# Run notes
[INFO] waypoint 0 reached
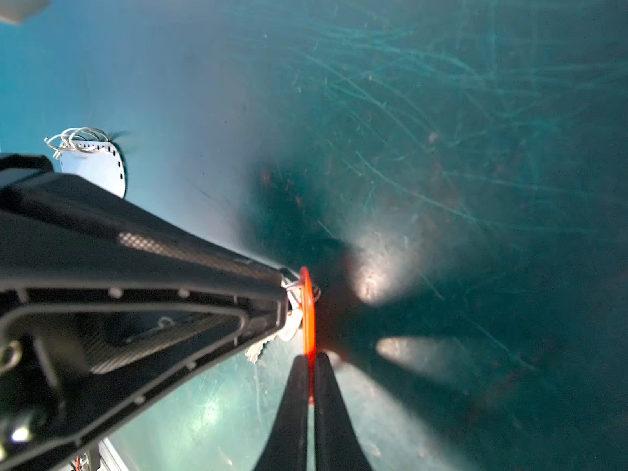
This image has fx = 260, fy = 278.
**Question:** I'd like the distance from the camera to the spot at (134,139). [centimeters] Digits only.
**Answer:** 17.2

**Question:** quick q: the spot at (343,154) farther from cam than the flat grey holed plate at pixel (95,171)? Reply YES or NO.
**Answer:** NO

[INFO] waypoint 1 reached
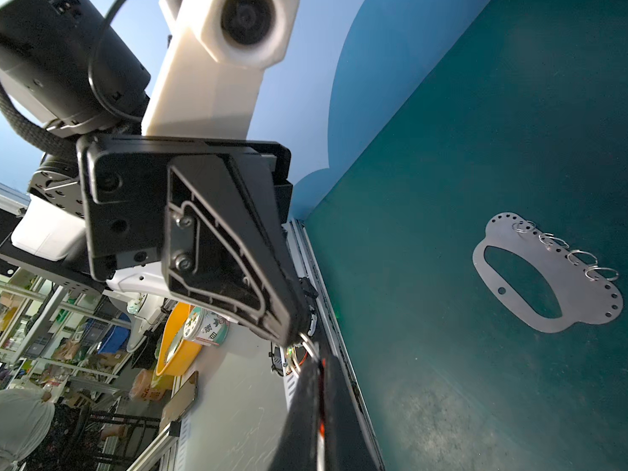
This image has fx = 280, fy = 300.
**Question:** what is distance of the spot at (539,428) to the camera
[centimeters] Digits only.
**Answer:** 27.3

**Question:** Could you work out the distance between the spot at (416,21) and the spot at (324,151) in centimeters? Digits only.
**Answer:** 33.8

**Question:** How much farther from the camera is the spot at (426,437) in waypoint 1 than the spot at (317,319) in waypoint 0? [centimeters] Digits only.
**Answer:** 23.0

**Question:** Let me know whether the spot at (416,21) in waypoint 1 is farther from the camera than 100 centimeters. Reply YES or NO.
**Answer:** NO

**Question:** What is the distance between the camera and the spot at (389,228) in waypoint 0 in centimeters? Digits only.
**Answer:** 8.7

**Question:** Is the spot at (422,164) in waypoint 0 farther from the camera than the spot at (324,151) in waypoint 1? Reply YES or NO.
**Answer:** NO

